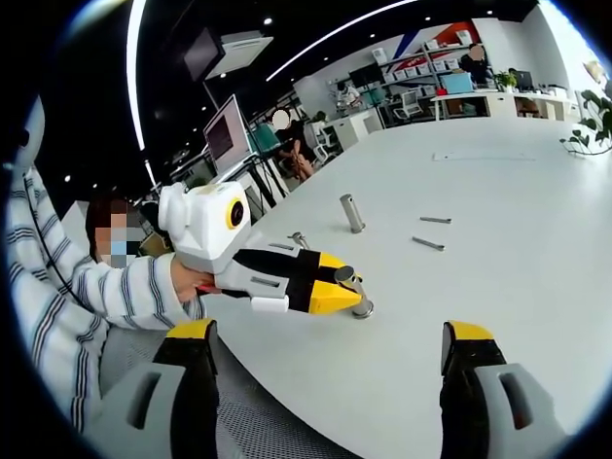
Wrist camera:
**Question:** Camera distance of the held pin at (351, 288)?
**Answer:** 18 cm

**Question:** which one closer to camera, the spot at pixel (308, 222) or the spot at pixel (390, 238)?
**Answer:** the spot at pixel (390, 238)

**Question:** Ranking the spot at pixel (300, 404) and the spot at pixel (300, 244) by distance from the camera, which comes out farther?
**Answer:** the spot at pixel (300, 244)

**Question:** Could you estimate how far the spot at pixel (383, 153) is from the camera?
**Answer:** 64 cm

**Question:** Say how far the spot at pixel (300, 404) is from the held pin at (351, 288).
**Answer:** 13 cm

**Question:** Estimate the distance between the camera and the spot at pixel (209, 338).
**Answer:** 11 cm

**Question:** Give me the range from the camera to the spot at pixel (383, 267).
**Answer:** 25 cm

